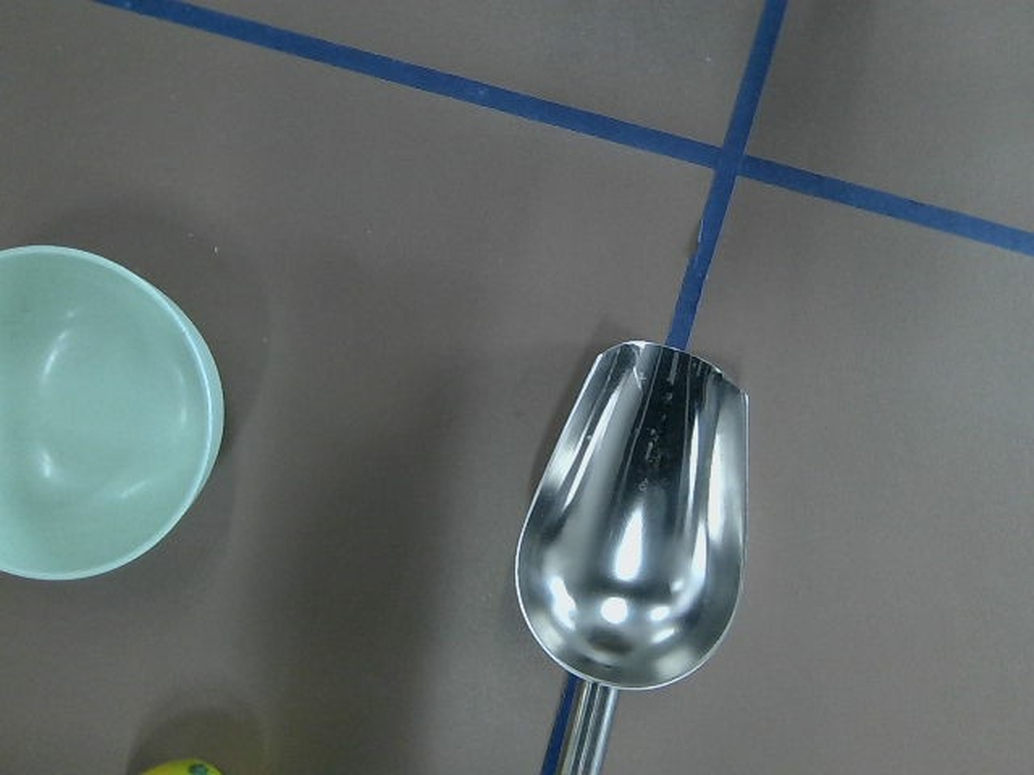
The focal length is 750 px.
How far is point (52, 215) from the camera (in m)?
0.35
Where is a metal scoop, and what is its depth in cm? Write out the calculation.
Location: (638, 515)
Opposite edges: (518, 554), (740, 565)
Size in pixels = sqrt((740 - 518)^2 + (565 - 554)^2) = 222 px
True size: about 9.9 cm
Distance = focal length * true size / size in pixels = 750 * 9.9 / 222 = 33.4 cm
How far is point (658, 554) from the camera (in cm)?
32.6
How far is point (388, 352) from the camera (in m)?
0.35
